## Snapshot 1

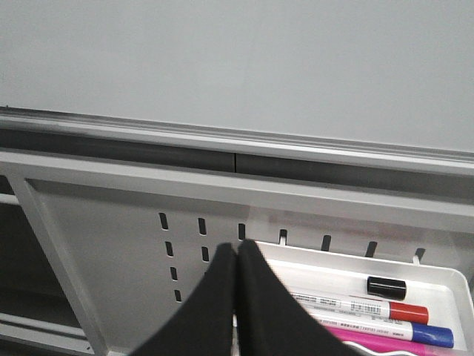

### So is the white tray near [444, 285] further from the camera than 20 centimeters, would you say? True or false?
true

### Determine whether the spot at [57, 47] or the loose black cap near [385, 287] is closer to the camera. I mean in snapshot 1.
the spot at [57, 47]

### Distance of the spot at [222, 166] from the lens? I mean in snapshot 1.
30.5 centimeters

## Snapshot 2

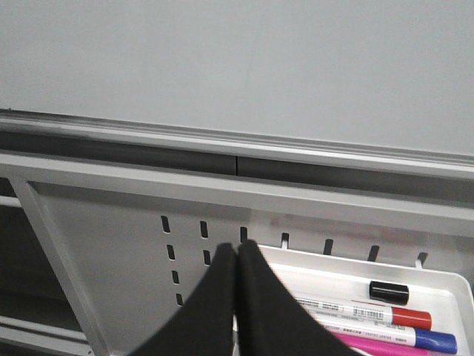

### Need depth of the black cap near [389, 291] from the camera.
32.4 centimeters

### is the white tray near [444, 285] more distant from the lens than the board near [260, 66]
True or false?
true

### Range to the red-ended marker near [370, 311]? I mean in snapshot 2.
31.1 centimeters

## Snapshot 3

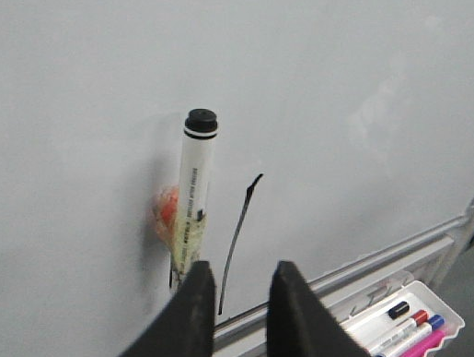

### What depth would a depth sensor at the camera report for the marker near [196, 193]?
21.7 centimeters

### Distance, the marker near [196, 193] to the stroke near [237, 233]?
9.1 centimeters

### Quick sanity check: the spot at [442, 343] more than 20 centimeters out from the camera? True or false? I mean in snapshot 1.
true

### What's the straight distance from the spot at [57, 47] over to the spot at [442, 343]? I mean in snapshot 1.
36.5 centimeters

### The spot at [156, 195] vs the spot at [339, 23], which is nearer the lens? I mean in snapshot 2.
the spot at [339, 23]

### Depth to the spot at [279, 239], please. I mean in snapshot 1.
34.8 centimeters

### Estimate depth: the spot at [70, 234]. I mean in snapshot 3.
21.3 centimeters

